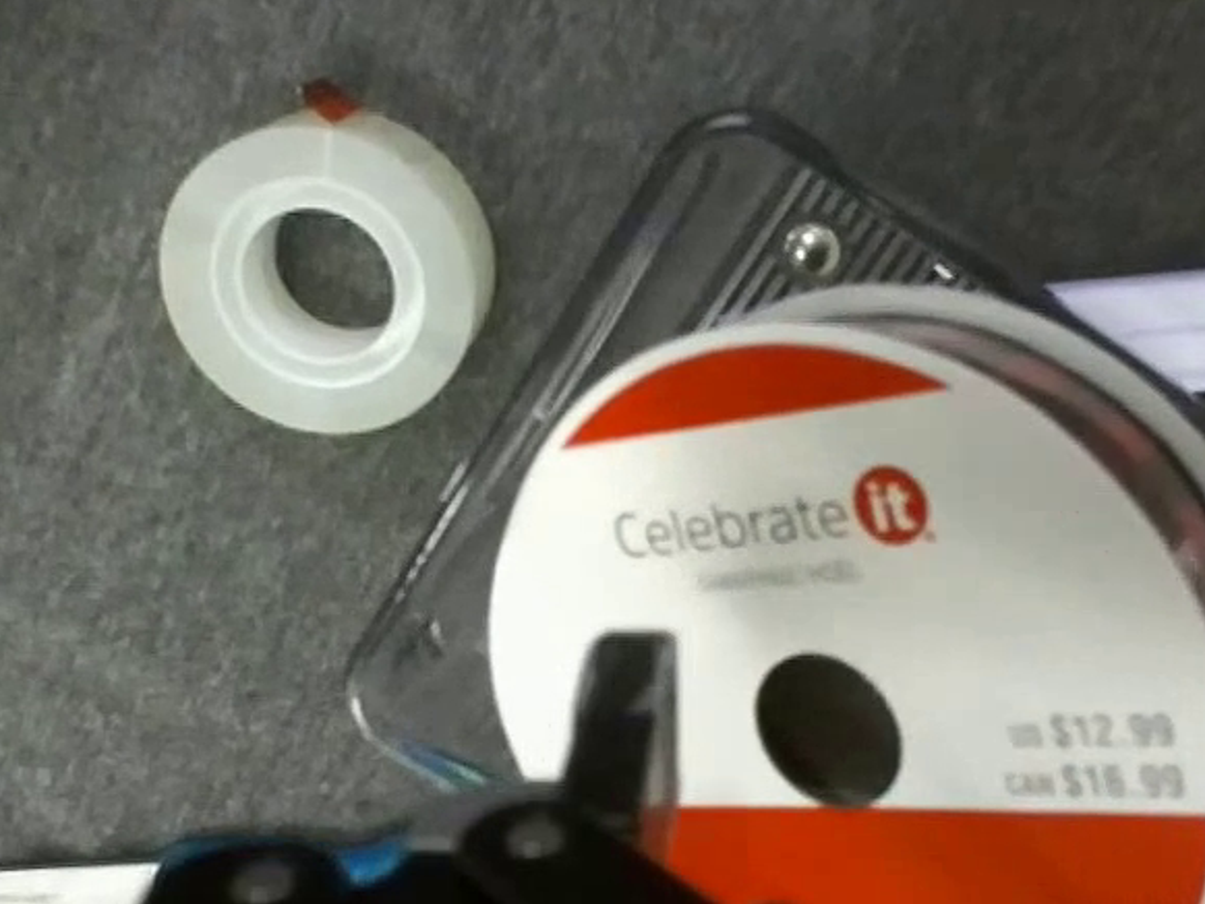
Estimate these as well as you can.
1. left or right: which way does the white tape roll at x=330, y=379 go to reach the red-and-white spool?
right
2. Against the white tape roll, is the red-and-white spool farther from or nearer to the camera? Reply farther or closer.
closer
3. I need to know whether the white tape roll is too wide for fingers that open to 10 cm. Is it?
no
